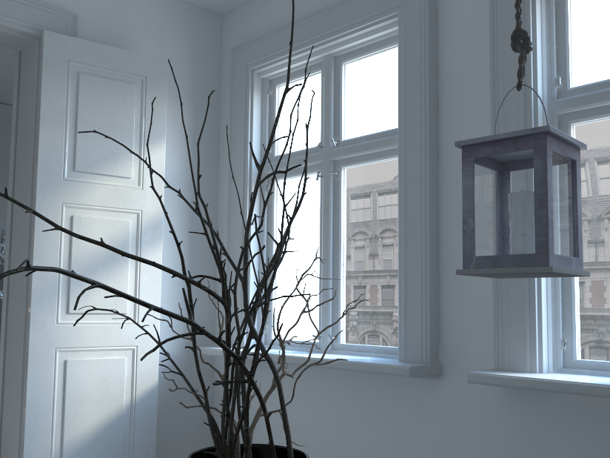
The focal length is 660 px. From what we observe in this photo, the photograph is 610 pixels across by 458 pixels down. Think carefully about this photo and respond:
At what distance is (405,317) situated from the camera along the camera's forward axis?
9.48ft

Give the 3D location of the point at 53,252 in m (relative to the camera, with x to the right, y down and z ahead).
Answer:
(-1.24, 0.12, 3.23)

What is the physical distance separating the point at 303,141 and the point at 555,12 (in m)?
1.48

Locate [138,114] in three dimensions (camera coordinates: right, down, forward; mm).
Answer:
(-899, -618, 3562)

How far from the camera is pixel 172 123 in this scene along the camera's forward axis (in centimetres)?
387

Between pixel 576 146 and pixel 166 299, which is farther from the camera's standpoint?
pixel 166 299

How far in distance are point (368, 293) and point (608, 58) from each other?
1468 mm

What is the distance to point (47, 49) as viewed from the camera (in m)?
3.30

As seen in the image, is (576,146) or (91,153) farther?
(91,153)

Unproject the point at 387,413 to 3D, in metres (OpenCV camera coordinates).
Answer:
(0.38, 0.85, 2.99)

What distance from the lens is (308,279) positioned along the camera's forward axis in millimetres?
3548

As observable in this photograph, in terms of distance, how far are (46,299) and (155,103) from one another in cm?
120

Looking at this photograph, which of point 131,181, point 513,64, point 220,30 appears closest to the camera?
point 513,64

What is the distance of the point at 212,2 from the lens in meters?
4.01

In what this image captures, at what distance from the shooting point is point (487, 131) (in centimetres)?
276

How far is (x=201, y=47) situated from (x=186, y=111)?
432 millimetres

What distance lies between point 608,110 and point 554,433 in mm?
1217

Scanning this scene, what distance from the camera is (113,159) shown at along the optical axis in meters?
3.45

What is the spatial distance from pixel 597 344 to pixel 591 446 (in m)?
0.37

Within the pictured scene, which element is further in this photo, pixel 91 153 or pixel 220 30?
pixel 220 30

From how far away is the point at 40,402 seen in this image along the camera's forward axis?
10.3ft

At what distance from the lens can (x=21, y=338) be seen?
3.20 meters

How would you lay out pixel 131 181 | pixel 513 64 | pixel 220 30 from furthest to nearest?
pixel 220 30
pixel 131 181
pixel 513 64
